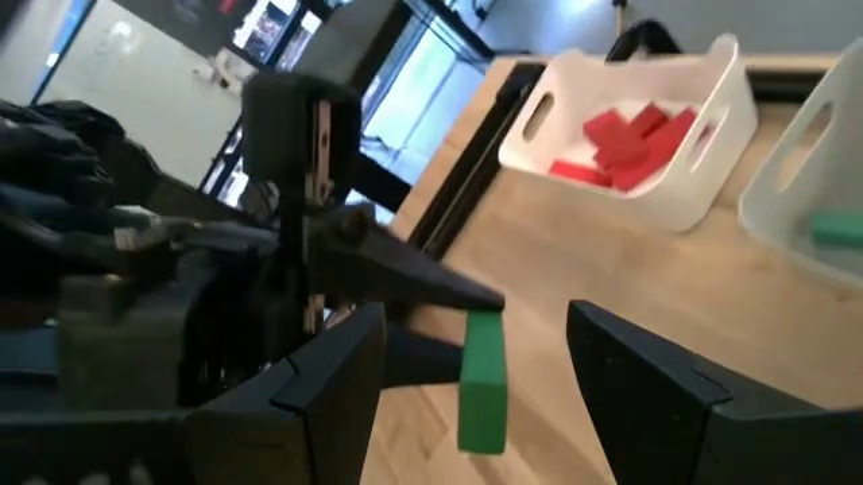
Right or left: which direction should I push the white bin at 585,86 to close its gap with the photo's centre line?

left

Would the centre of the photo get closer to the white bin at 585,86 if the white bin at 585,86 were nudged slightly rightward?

no

